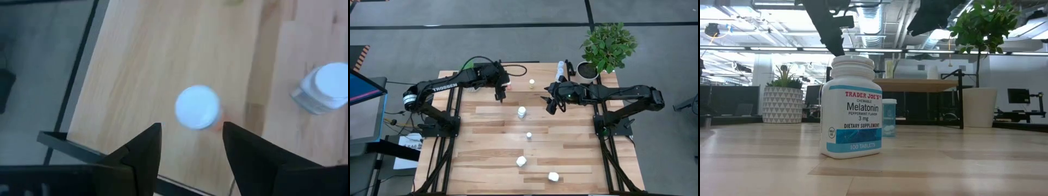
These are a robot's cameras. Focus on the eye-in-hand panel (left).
<question>Measure the sideways offset of the white-capped orange bottle seen at (197, 107) from the jaws. I need it in inches.</question>
<answer>right 0.1</answer>
<question>Report the depth value at the white-capped orange bottle seen at (197, 107). I need it in inches. Digits only.</question>
<answer>4.0</answer>
